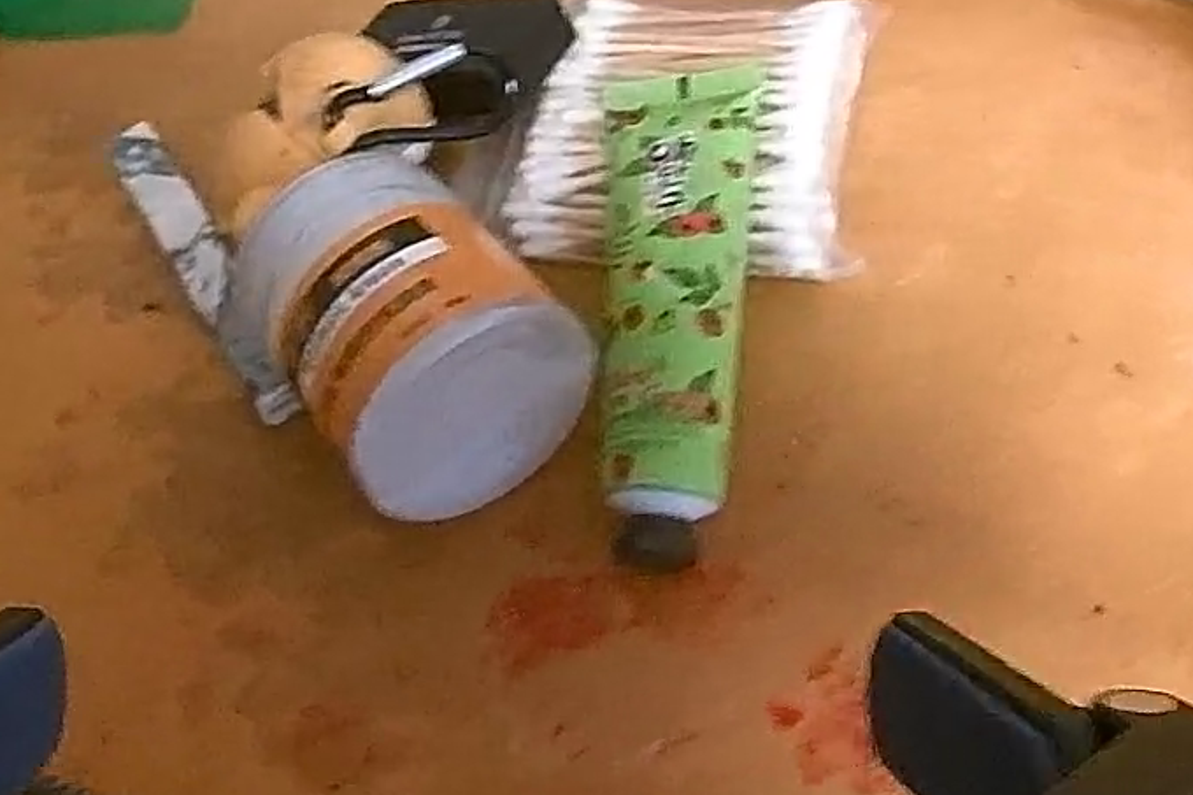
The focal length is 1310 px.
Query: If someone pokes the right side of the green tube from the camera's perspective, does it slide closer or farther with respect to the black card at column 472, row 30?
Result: closer
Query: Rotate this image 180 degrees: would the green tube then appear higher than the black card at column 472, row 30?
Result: yes
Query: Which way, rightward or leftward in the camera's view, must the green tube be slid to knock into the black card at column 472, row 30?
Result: leftward
